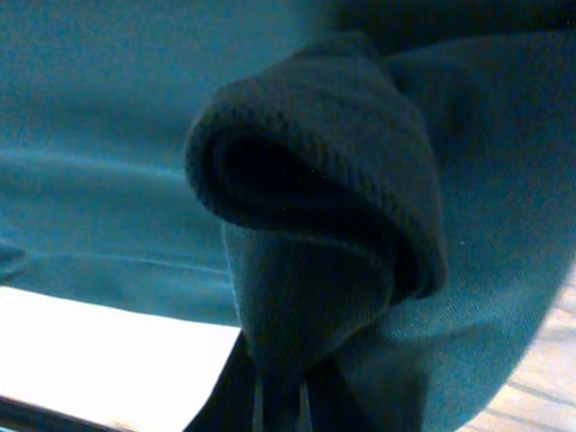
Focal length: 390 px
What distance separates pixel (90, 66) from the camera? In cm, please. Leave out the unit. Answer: 14.2
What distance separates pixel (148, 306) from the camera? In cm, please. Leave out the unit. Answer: 21.3
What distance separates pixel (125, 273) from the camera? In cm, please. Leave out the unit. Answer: 20.2
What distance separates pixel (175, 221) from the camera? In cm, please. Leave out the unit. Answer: 17.6
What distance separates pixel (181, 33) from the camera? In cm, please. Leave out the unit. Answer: 13.2
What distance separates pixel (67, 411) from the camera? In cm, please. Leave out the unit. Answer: 31.3
